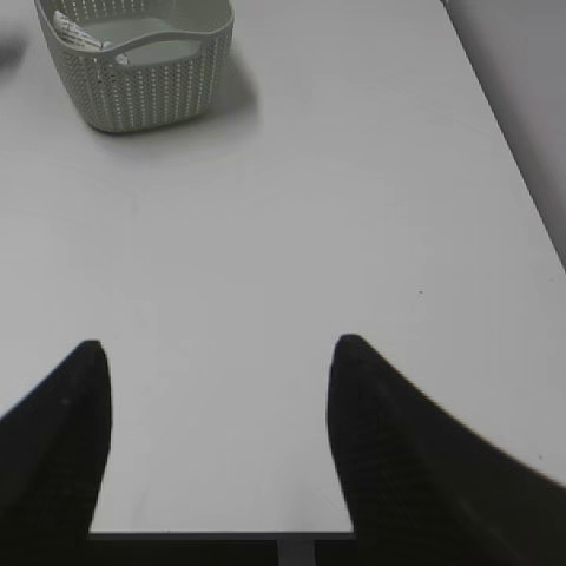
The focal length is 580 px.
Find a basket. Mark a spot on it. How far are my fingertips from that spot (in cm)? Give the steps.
Where the fingertips would meet: pixel (223, 382), depth ≈ 12.1 cm
Basket: pixel (185, 61), depth ≈ 44.8 cm
Ahead = object depth − fingertip depth = 44.8 − 12.1 = 32.7 cm
Right of the fingertips ≈ -3.2 cm
Down from the fingertips ≈ -17.9 cm
Total distance = √(ahead² + right² + down²) = √(32.7² + (-3.2)² + (-17.9)²) = 37.4 cm
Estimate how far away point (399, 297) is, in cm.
40.5
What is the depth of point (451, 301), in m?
0.405
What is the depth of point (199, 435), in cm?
34.1
